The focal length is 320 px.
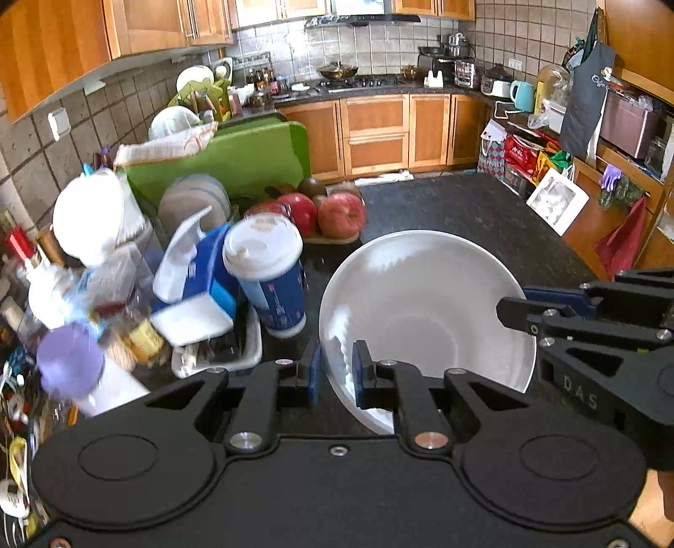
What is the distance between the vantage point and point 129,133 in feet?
3.38

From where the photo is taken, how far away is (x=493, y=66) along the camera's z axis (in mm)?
2142

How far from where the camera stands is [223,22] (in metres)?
1.53

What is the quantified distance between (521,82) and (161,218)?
8.079 feet

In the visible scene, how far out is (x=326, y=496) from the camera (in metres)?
0.04

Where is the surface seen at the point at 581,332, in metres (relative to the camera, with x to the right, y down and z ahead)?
(0.100, 0.025, 0.100)

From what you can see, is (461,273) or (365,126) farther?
(365,126)

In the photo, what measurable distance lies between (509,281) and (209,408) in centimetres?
17.3

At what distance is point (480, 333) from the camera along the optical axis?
18.8cm

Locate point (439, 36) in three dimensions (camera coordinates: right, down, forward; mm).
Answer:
(1038, -2492, 2466)

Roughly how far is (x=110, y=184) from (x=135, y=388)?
0.25 metres

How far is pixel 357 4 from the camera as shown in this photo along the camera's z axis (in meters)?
1.94

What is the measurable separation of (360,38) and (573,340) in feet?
10.82

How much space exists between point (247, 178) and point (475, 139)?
2.84 meters

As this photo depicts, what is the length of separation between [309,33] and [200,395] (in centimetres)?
322.9

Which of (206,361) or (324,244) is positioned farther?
(324,244)

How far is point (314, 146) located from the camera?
2557mm

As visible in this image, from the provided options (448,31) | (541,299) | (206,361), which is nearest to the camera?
(541,299)

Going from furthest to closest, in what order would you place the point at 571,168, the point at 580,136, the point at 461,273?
the point at 571,168, the point at 580,136, the point at 461,273

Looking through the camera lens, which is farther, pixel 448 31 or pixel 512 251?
pixel 448 31

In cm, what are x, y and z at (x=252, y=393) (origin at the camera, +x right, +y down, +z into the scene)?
(-2.5, 3.4, 8.1)

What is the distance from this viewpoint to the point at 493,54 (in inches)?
83.14

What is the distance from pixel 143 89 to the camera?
112.1 centimetres
